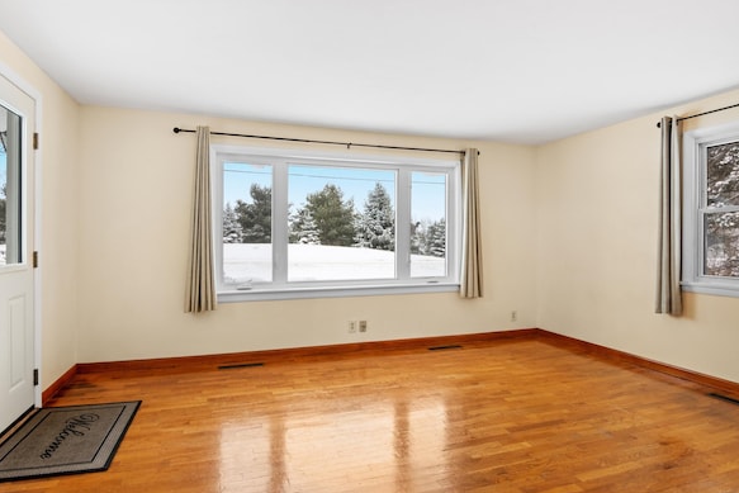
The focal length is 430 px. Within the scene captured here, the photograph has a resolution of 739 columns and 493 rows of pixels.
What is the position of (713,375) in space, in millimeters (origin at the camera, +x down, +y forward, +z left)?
(1114, 3754, -2959)

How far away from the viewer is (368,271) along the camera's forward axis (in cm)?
508

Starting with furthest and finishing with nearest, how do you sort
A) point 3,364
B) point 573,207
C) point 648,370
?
point 573,207
point 648,370
point 3,364

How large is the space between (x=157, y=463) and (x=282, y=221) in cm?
273

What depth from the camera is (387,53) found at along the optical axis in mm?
2898

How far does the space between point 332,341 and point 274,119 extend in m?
2.45

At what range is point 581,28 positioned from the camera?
8.38 feet

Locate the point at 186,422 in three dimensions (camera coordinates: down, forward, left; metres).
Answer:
(1.20, 2.92, 1.25)

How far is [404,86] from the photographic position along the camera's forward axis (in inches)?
138

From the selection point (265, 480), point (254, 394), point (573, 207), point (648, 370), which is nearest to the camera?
point (265, 480)

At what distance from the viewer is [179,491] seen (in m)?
2.12

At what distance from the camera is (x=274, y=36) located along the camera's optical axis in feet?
8.68

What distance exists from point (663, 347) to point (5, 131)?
560 cm

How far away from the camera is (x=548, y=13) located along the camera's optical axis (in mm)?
2389

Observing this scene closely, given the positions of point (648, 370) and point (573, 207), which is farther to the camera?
point (573, 207)

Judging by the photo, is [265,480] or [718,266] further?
[718,266]

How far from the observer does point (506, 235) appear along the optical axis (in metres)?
5.56

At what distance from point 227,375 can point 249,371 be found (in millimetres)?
204

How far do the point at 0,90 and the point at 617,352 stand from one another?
565 cm

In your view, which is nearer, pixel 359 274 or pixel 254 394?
pixel 254 394

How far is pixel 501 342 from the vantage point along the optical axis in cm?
529

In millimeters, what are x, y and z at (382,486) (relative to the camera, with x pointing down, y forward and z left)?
(1214, 2185, -63)

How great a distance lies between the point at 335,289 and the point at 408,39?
2.78 meters
